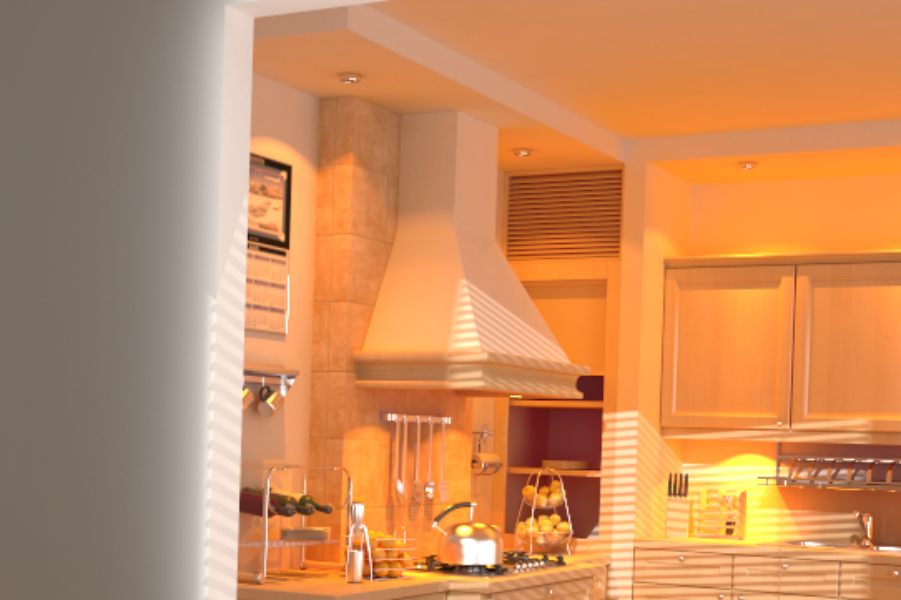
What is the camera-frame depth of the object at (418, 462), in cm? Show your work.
Edge pixels: (419, 421), (419, 500)
Real span across the line of sight: about 30.8 cm
Span in the image = 500 - 421 = 79 px
Focal length: about 1470 px
Depth = focal length * real span / span in the image = 1470 * 30.8 / 79 = 573.1 cm
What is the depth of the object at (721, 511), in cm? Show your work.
Edge pixels: (691, 514), (745, 514)
Real span across the line of sight: about 24.7 cm
Span in the image = 745 - 691 = 54 px
Depth = focal length * real span / span in the image = 1470 * 24.7 / 54 = 672.4 cm
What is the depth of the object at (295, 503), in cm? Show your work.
Edge pixels: (269, 507), (333, 507)
Real span across the line of sight: about 22.1 cm
Span in the image = 333 - 269 = 64 px
Depth = focal length * real span / span in the image = 1470 * 22.1 / 64 = 507.6 cm
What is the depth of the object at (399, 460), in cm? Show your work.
Edge pixels: (399, 420), (399, 498)
Real span across the line of sight: about 29.4 cm
Span in the image = 498 - 420 = 78 px
Depth = focal length * real span / span in the image = 1470 * 29.4 / 78 = 554.1 cm
